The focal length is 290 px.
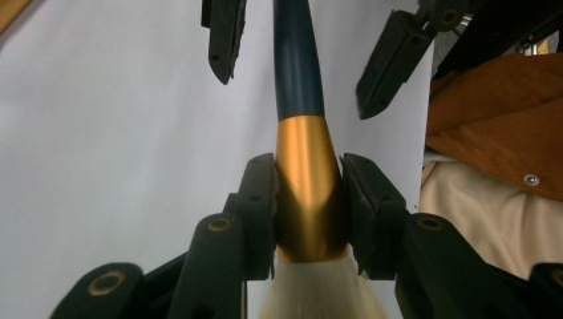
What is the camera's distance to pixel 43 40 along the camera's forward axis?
184mm

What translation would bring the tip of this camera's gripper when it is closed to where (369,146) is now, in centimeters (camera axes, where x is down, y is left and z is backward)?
(-1.6, -5.3, -9.0)

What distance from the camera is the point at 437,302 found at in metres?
0.052

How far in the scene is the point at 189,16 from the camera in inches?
8.15

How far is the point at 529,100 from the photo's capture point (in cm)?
26.4

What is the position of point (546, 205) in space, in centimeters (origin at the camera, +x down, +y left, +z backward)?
(3.6, -21.1, -22.8)

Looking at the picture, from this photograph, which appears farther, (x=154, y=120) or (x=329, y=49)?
(x=329, y=49)

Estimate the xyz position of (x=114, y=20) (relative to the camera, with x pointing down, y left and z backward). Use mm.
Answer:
(-96, 115, -196)

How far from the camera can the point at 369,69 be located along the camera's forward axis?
0.128 m

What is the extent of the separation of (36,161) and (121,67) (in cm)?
7.6

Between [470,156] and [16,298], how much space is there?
319 mm

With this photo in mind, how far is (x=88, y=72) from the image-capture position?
7.24 inches

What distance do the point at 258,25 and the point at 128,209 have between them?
0.509 feet

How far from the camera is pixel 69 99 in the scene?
0.583 ft

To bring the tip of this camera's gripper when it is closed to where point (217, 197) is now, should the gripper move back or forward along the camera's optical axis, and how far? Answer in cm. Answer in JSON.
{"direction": "forward", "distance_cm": 6.4}

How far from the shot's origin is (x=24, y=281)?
0.150m

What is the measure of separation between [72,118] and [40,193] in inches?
1.84

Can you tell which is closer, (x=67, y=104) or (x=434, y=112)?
(x=67, y=104)

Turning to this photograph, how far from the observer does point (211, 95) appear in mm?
194

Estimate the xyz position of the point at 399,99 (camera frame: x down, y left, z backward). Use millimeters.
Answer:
(-46, -89, -218)

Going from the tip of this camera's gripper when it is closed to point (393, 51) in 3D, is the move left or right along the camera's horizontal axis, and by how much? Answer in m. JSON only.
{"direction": "right", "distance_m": 0.033}

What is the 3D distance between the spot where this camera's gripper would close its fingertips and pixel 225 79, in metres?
0.052

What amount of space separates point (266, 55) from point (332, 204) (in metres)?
0.159

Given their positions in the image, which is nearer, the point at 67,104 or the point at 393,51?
the point at 393,51

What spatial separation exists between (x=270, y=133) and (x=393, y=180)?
3.58 inches

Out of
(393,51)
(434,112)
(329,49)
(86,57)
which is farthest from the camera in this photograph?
(434,112)

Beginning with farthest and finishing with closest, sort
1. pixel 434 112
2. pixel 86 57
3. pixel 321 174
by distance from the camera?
pixel 434 112
pixel 86 57
pixel 321 174
